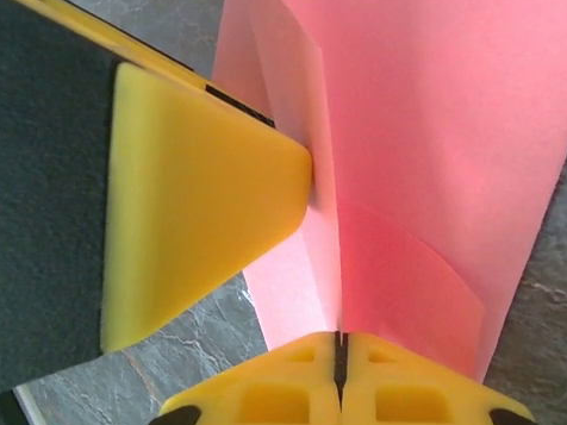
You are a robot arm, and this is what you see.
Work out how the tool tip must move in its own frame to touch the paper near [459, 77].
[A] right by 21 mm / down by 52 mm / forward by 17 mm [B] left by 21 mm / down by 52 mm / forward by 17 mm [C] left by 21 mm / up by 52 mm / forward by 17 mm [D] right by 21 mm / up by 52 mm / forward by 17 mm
[D]
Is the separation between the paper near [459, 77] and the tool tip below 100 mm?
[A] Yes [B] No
[A]
